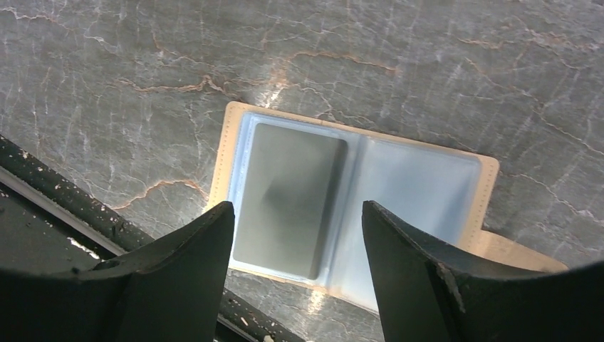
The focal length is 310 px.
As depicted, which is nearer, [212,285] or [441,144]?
[212,285]

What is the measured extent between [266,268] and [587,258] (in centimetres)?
18.3

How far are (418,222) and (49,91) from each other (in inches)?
10.01

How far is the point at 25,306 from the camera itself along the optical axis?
41mm

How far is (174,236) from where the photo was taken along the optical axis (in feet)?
0.320

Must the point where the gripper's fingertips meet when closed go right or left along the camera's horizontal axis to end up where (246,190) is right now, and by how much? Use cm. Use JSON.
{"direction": "left", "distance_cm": 3.1}

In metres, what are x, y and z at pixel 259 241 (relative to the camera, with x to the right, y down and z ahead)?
(-0.025, 0.042, 0.188)

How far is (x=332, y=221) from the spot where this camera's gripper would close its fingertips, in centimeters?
3.9

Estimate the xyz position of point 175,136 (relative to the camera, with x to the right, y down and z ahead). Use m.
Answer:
(-0.080, -0.023, 0.198)

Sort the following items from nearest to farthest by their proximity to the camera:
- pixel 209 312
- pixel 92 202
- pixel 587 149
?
pixel 209 312 → pixel 587 149 → pixel 92 202

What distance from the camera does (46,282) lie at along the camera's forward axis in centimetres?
4.2

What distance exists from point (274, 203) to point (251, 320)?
0.319ft

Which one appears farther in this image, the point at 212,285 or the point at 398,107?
the point at 398,107

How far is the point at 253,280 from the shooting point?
0.663 ft

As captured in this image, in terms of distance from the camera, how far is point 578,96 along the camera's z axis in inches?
6.38

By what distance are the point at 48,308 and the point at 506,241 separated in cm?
20.4

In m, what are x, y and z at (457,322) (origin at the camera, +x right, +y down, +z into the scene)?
(0.031, 0.030, 0.060)

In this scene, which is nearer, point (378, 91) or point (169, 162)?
point (378, 91)

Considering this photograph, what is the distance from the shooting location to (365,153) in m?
0.174

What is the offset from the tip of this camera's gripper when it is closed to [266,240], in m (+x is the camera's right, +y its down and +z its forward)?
(-0.020, 0.024, 0.038)

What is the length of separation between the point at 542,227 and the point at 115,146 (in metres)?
0.268

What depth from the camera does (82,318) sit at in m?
0.051

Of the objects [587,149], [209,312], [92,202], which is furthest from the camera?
[92,202]

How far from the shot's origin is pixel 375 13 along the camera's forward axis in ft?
0.563

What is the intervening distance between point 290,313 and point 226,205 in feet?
0.342

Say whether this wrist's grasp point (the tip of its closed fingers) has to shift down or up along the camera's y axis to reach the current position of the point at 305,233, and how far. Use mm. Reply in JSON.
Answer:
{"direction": "down", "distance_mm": 19}

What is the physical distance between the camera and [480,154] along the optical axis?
16.9 centimetres
